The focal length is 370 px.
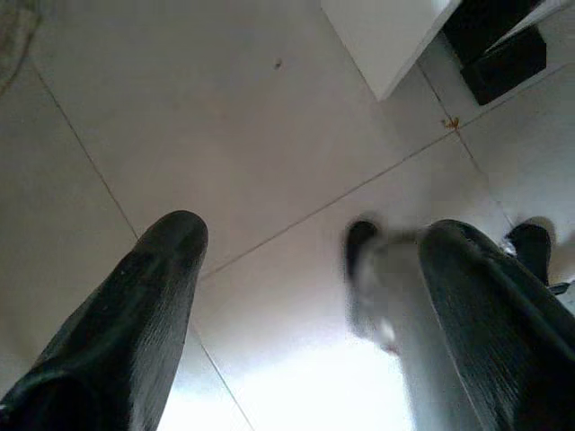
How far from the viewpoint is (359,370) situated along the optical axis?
2.134 feet

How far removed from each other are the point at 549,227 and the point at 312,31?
51.6 cm

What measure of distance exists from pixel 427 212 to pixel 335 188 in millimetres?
161

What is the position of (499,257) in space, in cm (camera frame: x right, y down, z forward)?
(4.4, 0.9, 7.6)

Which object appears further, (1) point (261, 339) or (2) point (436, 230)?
(1) point (261, 339)

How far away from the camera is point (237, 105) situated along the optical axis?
2.025 feet

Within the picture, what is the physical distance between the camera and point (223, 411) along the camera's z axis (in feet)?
2.27

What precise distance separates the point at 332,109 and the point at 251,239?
0.856 feet

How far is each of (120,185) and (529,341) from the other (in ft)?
2.26

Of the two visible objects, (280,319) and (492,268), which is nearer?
(492,268)

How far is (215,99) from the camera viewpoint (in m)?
0.62

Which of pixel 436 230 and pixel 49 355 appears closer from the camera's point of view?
pixel 49 355

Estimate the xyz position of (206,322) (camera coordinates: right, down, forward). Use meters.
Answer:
(-0.156, 0.197, 0.666)

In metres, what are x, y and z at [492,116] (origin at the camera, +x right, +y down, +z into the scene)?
(0.332, -0.163, 0.597)

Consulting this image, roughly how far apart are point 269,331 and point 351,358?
0.15m

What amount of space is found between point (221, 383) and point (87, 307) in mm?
696

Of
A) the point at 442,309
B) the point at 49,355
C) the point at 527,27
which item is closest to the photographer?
the point at 49,355

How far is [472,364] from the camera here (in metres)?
0.08

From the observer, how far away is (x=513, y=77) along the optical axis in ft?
1.91

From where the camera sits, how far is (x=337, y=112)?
60.9cm

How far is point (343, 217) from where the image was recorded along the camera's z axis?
62.5 centimetres

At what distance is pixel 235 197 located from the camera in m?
0.63

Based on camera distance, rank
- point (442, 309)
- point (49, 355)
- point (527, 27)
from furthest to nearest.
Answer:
point (527, 27), point (442, 309), point (49, 355)
